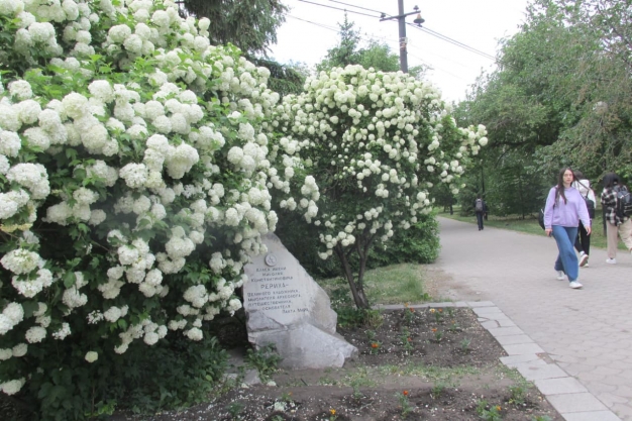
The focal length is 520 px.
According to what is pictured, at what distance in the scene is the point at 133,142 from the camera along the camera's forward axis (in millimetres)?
2512

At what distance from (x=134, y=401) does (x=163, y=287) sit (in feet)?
3.29

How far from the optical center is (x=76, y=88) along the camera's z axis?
2.63 m

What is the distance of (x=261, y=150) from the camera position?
3656mm

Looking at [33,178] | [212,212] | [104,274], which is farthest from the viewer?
[212,212]

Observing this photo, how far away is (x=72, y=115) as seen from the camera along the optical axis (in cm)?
238

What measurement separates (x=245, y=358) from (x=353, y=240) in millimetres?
1656

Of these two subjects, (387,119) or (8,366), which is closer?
(8,366)

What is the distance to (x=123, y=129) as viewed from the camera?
252cm

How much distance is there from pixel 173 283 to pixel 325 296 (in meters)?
2.15

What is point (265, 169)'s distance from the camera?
4.42 m

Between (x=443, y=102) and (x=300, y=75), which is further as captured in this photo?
(x=300, y=75)

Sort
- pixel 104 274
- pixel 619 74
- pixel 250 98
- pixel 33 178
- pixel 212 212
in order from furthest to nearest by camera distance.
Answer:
pixel 619 74 > pixel 250 98 > pixel 212 212 > pixel 104 274 > pixel 33 178

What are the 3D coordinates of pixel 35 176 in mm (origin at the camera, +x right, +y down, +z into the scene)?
(-1182, -145, 2178)

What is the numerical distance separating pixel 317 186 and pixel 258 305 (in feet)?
4.15

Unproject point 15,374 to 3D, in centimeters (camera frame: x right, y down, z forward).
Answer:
(-173, 94, 298)

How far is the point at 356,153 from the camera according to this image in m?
5.31

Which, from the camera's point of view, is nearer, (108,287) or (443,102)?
(108,287)

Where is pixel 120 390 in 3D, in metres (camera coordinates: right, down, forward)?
(-1.30, 1.20, 3.45)

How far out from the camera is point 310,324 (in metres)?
4.73

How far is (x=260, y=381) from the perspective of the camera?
4055 mm

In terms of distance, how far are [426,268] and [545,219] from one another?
4059 mm

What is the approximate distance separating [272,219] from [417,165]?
2.30 meters
